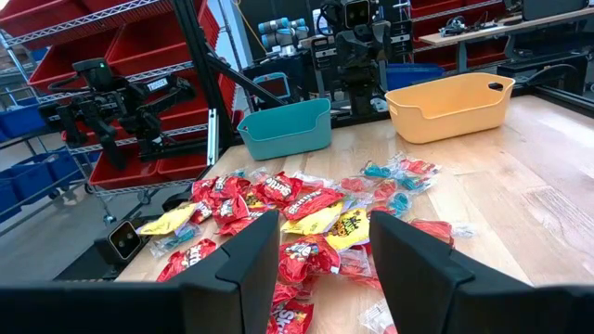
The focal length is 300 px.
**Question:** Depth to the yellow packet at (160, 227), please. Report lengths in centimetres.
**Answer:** 44.6 cm

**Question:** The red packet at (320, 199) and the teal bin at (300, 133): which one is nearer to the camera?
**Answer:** The red packet

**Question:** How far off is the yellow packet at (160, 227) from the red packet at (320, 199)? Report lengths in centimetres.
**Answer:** 24.3 cm

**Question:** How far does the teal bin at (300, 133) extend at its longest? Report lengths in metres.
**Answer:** 0.185 m

